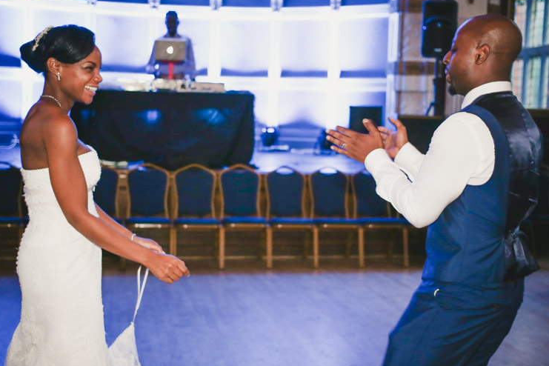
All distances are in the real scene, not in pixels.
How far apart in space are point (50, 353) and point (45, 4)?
9948 mm

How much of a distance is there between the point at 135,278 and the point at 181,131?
189 centimetres

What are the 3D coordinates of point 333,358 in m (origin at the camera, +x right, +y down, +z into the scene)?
(0.35, 1.04, 3.79)

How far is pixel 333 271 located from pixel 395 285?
28.2 inches

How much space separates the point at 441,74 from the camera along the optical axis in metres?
8.27

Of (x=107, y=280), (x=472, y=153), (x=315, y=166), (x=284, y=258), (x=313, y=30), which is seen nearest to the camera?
(x=472, y=153)

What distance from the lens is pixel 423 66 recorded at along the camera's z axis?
8.96 metres

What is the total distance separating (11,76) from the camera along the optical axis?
10.7 meters

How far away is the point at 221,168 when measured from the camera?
7.03 m

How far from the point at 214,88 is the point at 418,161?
523 cm

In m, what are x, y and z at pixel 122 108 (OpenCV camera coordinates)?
(-1.61, -0.79, 6.83)

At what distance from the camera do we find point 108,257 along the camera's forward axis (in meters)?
6.31

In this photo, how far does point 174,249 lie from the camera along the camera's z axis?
19.8ft

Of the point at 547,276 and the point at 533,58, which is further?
the point at 533,58

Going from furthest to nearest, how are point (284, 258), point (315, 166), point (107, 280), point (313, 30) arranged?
point (313, 30) → point (315, 166) → point (284, 258) → point (107, 280)

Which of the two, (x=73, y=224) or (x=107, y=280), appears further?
(x=107, y=280)

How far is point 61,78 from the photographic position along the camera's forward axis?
201 cm

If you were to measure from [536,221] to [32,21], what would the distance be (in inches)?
333

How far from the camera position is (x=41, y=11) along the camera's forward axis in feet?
35.5

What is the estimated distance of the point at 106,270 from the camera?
5958mm

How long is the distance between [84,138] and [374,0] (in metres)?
5.98

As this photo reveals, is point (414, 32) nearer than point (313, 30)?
Yes

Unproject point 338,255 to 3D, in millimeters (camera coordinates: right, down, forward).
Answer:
(673, 755, 6720)
